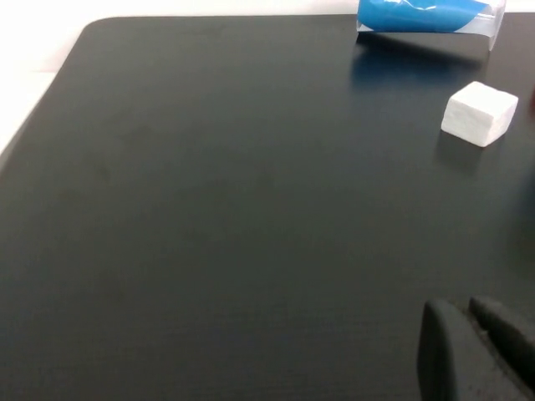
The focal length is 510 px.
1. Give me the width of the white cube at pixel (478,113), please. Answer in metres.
0.047 meters.
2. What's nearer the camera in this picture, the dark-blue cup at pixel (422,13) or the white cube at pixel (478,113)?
The white cube.
